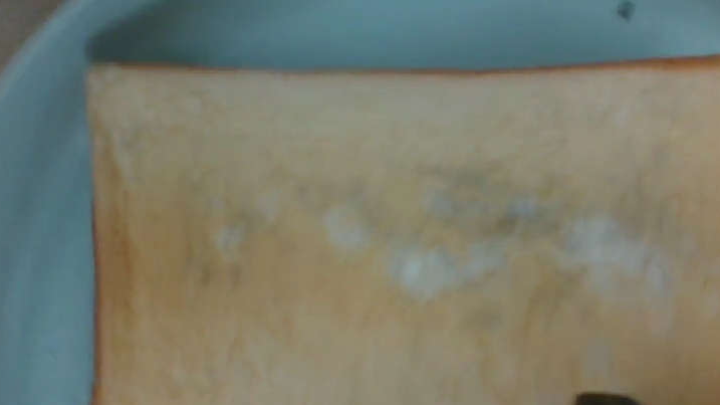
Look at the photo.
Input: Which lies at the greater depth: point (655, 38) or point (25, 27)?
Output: point (25, 27)
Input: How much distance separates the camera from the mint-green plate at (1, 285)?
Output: about 18.1cm
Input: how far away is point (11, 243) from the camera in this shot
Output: about 17.9cm
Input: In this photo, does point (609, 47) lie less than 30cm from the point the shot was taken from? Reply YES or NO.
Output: YES
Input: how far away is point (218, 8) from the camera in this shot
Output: about 17.6cm
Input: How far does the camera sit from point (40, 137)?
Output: about 17.5cm
